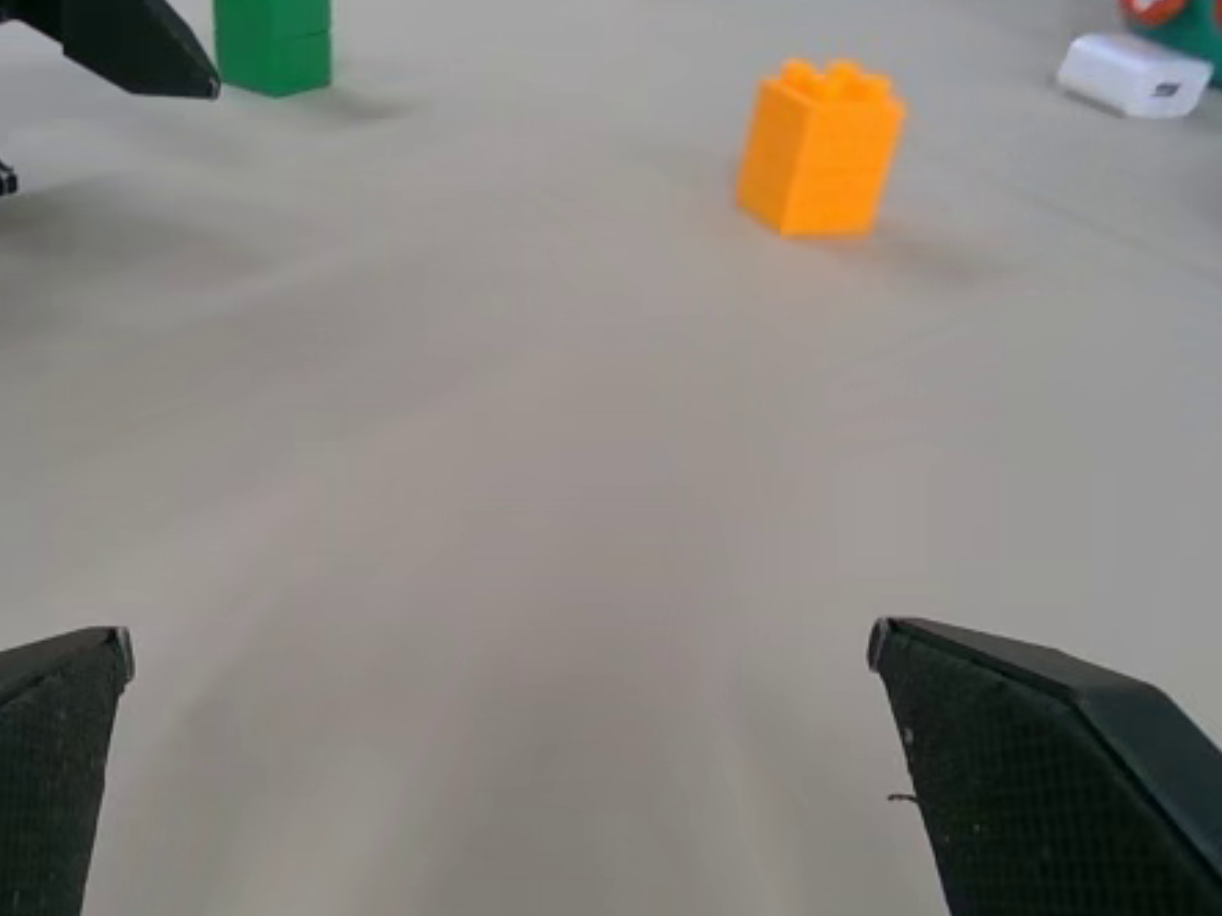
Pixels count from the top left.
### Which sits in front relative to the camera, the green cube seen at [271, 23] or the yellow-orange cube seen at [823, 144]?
yellow-orange cube

